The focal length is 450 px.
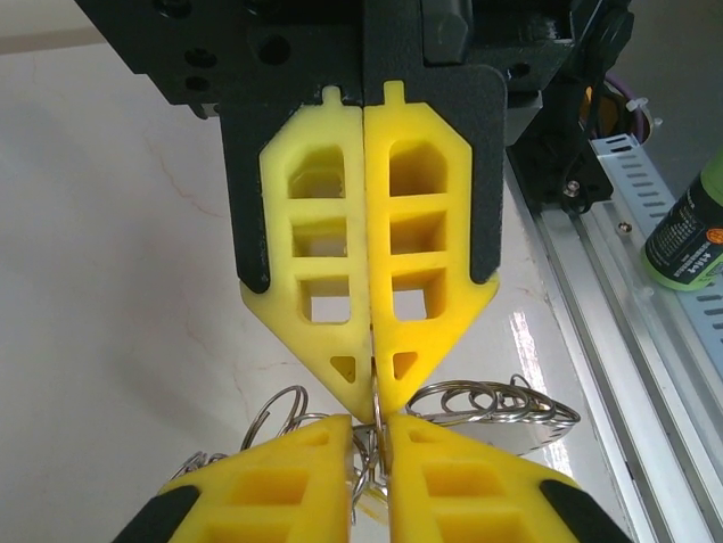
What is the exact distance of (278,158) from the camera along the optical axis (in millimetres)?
80

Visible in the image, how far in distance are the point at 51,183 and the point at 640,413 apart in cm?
52.0

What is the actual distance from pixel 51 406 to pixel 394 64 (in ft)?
1.12

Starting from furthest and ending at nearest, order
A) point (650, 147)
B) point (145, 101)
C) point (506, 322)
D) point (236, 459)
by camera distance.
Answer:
point (145, 101)
point (650, 147)
point (506, 322)
point (236, 459)

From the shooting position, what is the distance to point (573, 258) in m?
0.34

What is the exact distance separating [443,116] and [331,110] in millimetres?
20

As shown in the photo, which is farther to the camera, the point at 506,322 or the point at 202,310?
the point at 202,310

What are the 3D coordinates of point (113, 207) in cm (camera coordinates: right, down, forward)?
(-22.3, -5.7, 39.9)

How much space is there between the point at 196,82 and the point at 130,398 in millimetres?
268

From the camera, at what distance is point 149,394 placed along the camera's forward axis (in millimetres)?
305

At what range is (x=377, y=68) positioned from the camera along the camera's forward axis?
0.254 feet

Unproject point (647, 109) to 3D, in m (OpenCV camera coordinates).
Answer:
(0.274, -0.155, 0.425)

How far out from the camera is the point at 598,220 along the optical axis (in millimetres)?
358

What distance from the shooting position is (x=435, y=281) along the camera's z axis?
0.09 meters

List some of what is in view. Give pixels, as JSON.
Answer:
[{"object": "keyring", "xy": [502, 398]}]

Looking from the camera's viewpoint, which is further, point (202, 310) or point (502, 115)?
point (202, 310)

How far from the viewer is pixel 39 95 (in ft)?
1.63

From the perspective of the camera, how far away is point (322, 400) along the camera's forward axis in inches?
11.63
